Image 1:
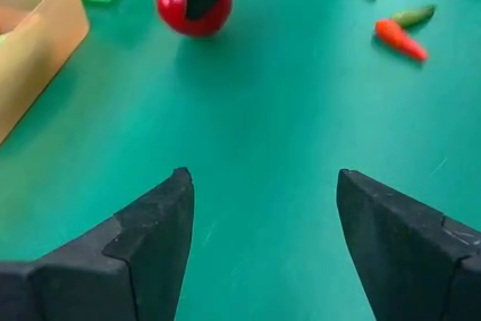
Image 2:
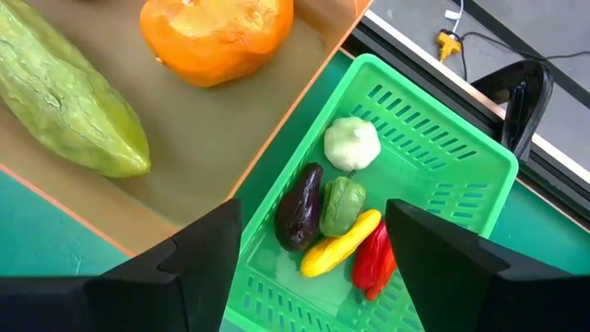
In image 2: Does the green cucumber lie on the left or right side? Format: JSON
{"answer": "left"}
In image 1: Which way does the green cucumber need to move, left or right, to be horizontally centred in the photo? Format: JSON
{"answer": "left"}
